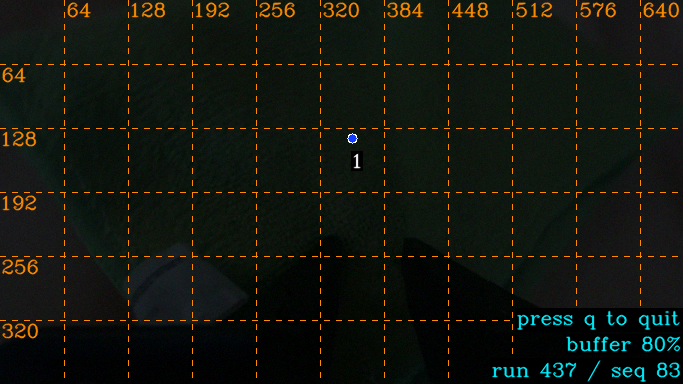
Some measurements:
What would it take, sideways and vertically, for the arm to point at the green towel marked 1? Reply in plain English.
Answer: That's 0.3 in to the left and 1.3 in up.
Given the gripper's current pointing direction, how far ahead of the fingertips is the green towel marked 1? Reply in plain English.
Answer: Looks like 1.1 in.
